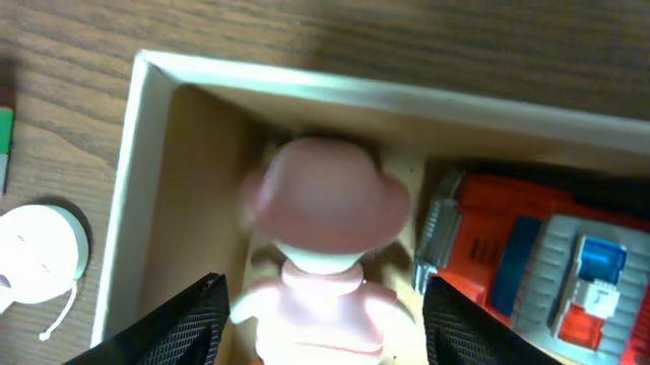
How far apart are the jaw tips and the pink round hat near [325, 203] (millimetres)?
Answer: 33
